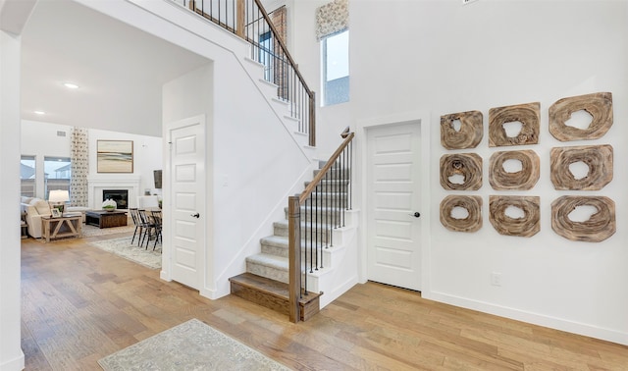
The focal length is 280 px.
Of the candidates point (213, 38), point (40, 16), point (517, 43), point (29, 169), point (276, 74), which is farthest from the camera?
point (29, 169)

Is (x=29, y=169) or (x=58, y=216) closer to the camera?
(x=58, y=216)

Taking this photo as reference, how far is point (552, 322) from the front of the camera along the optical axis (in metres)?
2.45

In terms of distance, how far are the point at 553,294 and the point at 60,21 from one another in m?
4.79

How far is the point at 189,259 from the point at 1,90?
2.26m

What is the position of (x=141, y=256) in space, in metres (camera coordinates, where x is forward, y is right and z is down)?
(4.91, -3.04, 1.26)

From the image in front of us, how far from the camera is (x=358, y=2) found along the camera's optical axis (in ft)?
11.5

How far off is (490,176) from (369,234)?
4.93 ft

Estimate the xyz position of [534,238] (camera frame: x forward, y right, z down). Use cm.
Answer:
(254, 201, 49)

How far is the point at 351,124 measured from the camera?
3611mm

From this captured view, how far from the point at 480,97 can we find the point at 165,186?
389cm

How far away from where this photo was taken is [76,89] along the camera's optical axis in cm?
389

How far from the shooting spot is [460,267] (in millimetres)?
2898

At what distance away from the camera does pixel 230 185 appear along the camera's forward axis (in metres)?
3.28

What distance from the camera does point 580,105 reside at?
2322 mm

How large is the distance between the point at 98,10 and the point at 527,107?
3677 millimetres

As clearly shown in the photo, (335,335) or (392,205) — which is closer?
(335,335)

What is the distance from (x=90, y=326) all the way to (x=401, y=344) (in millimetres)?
2757

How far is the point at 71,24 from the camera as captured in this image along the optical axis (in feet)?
7.55

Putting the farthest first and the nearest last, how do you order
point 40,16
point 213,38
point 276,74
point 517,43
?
point 276,74, point 213,38, point 517,43, point 40,16

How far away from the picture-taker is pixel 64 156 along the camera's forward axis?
9.34 metres

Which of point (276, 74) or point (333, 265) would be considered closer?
point (333, 265)

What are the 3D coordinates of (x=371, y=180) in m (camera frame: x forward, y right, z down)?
(3.56, 0.74, -0.07)
